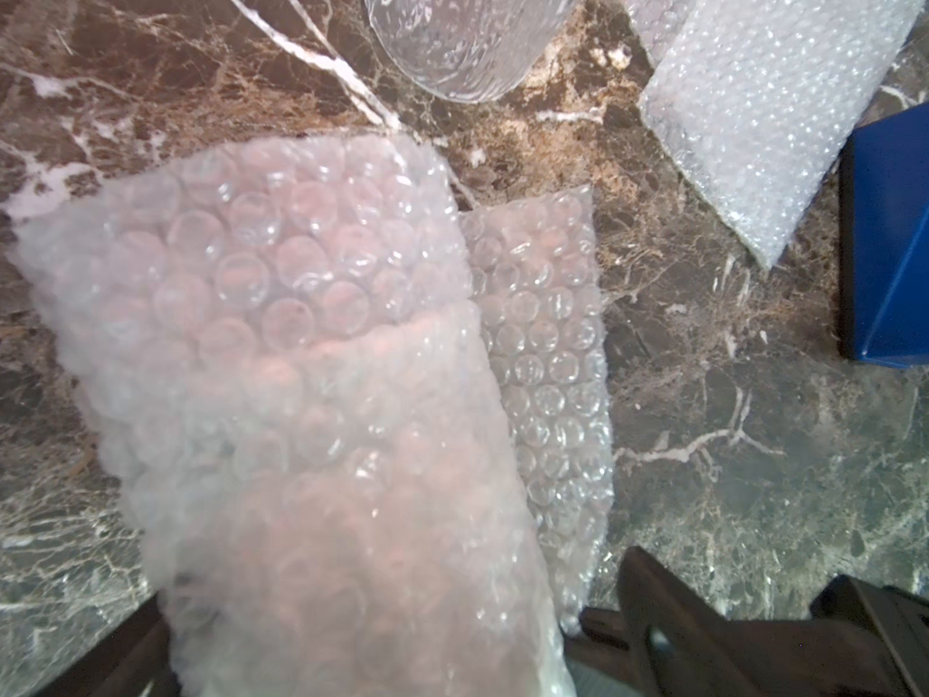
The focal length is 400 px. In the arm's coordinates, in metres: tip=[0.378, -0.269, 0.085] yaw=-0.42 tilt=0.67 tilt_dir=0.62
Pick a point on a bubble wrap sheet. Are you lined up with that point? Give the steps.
Bubble wrap sheet: at (768, 75)
Going straight down, the gripper lands at: (358, 495)
Offset right in the image ≈ 0.240 m
Offset up in the image ≈ 0.215 m
Image right, in the arm's axes = (cos(yaw), sin(yaw)) = (cos(-0.42), sin(-0.42)) = (0.913, -0.408)
Image up, in the arm's axes = (-sin(yaw), cos(yaw)) = (0.408, 0.913)
Move = offset right × image right + offset up × image up = 0.240 × (0.913, -0.408) + 0.215 × (0.408, 0.913) = (0.307, 0.098) m
Target = tip + move = (0.378, -0.269) + (0.307, 0.098) = (0.685, -0.171) m
Length of the move = √(0.307² + 0.098²) = 0.322 m
Lined up (within 0.02 m)? 0.322 ≥ 0.02, so no
